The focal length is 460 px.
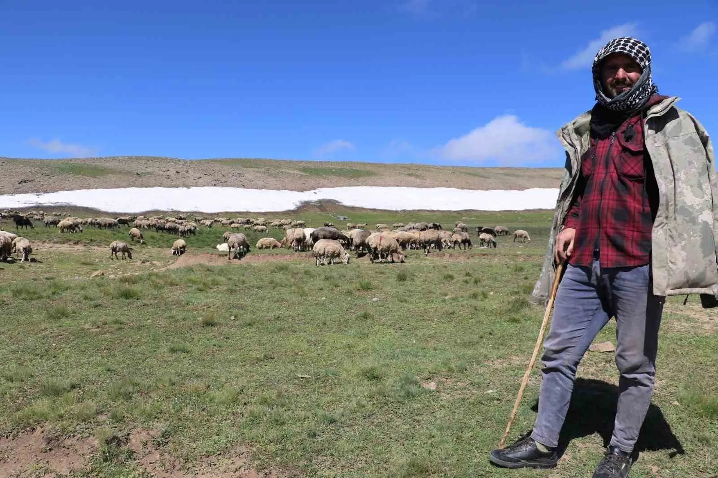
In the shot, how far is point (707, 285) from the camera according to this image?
3295mm

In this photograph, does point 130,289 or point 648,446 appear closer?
point 648,446

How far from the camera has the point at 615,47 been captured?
3441mm

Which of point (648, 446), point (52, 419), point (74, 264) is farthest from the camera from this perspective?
point (74, 264)

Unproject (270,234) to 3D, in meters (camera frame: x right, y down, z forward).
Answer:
(-7.93, -0.38, 41.47)

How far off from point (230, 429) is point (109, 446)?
1166mm

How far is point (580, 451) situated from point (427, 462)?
53.6 inches

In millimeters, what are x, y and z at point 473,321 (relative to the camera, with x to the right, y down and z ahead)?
(2276, 1644, 9156)

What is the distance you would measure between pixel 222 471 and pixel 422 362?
3.28 metres

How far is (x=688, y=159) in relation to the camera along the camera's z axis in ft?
10.9

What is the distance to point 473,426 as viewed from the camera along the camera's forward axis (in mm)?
4660

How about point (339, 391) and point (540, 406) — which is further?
point (339, 391)

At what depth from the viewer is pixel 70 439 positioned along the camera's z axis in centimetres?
479

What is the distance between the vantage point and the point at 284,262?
69.5 feet

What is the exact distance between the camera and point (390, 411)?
5086mm

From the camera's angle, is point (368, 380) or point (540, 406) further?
point (368, 380)

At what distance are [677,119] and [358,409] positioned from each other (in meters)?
4.05

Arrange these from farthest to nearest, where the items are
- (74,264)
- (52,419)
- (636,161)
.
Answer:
(74,264) → (52,419) → (636,161)

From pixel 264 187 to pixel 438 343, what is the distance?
71.0 metres

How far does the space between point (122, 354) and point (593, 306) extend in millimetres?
6970

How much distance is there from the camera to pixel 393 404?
5.26 m

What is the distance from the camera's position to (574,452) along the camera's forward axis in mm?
4062

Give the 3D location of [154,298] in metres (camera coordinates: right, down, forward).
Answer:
(-5.21, 1.53, 11.75)
